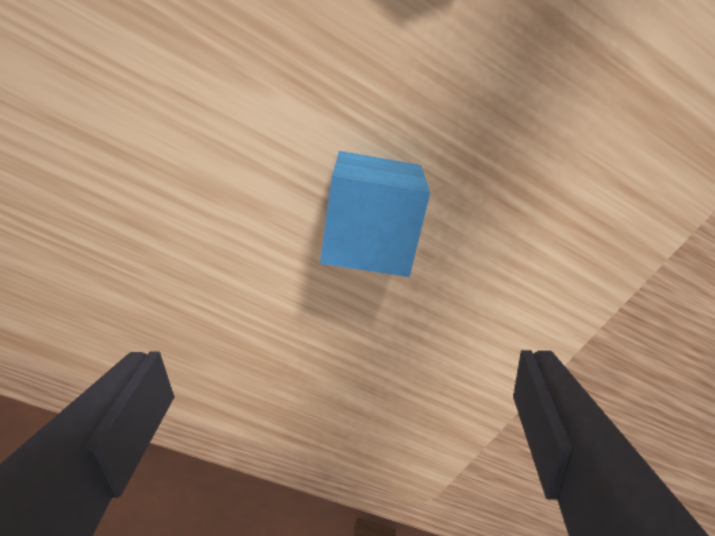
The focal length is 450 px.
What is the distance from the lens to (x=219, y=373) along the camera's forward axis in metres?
0.285

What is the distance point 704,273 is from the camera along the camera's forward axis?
0.240 meters

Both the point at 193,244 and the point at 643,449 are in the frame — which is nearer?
the point at 193,244

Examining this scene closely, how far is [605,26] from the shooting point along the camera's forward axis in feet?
0.606

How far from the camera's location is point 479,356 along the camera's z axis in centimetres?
27.2

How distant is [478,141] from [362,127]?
0.055m

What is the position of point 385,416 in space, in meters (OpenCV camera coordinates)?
(0.019, 0.098, 0.299)

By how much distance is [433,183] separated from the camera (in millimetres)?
221

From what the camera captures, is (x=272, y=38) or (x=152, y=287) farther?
(x=152, y=287)

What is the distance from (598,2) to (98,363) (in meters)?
0.325

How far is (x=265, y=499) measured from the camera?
1696 millimetres

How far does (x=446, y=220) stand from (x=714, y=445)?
260 mm

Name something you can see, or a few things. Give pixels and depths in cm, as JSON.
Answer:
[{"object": "block", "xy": [374, 214], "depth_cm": 18.7}]

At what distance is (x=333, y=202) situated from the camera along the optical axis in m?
0.185

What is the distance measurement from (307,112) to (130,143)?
0.283ft

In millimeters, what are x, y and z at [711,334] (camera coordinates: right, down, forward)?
(211, 40, 260)

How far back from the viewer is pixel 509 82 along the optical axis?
0.647ft
